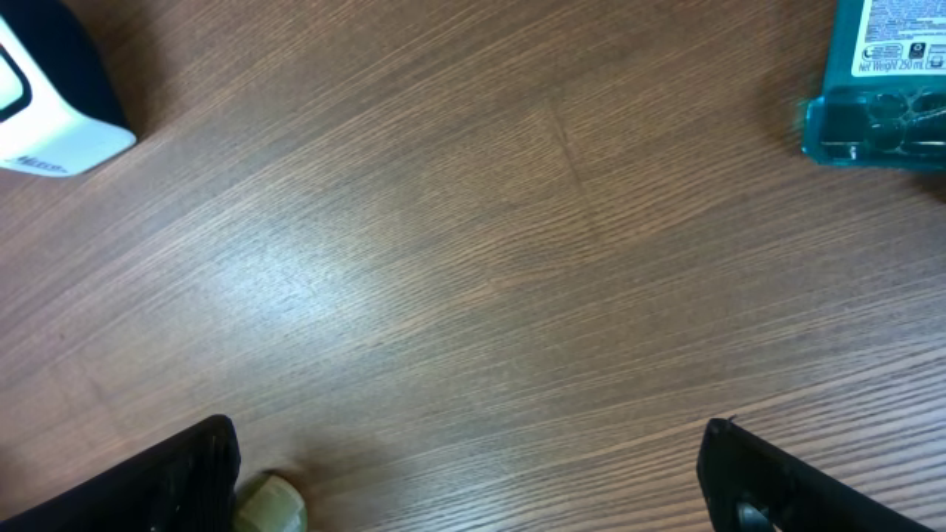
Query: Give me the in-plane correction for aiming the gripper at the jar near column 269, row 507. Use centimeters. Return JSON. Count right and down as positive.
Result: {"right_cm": -14.5, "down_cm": 23.3}
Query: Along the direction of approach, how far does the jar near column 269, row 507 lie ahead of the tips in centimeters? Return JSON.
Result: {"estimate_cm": 16.8}
